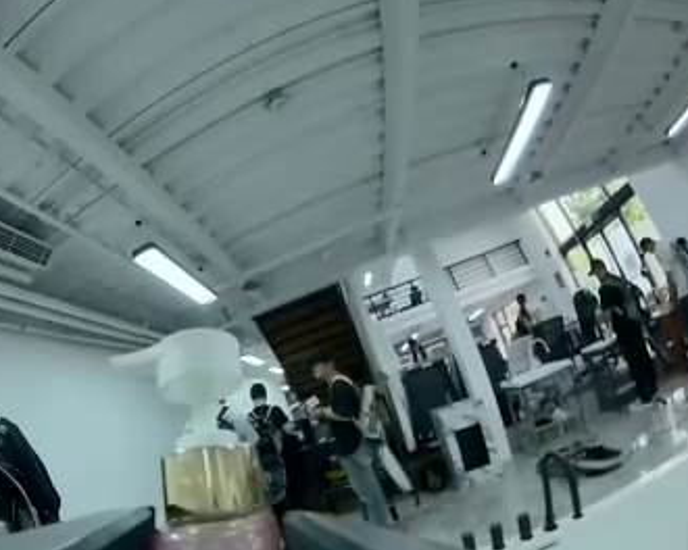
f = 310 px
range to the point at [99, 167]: 135 centimetres
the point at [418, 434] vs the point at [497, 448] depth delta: 70 centimetres
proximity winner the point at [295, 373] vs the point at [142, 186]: the point at [142, 186]
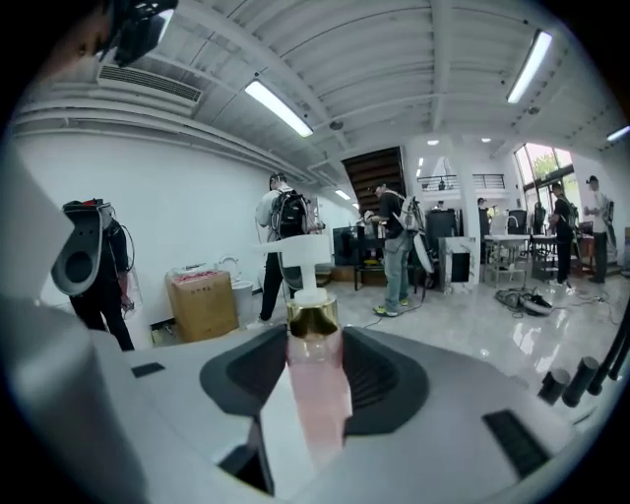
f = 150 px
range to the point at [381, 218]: 150 centimetres
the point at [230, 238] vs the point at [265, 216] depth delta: 101 centimetres
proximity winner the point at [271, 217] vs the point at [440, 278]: the point at [271, 217]
